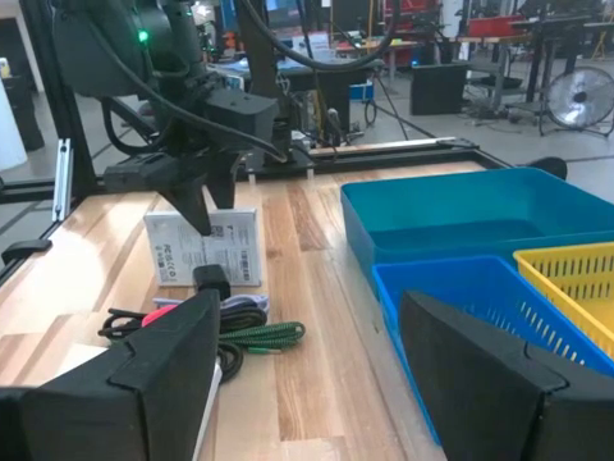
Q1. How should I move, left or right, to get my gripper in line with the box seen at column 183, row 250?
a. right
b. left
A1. b.

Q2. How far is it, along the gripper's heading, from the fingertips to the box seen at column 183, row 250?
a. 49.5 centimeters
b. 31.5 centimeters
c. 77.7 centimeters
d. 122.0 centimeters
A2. b.

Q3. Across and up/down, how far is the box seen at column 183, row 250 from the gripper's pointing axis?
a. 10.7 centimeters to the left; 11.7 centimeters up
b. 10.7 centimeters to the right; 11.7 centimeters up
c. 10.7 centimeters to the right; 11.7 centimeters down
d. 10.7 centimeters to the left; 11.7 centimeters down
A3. d.

